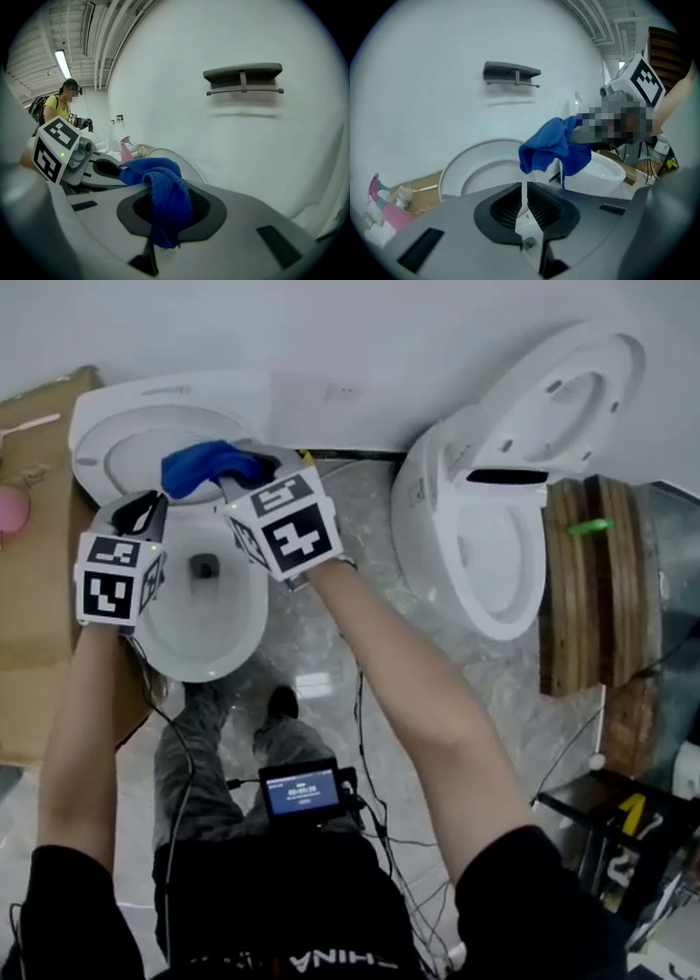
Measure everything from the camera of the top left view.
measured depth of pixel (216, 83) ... 323 mm
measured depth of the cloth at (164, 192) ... 74 mm
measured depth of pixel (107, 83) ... 2233 mm
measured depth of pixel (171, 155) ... 250 mm
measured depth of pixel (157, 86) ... 601 mm
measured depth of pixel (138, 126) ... 978 mm
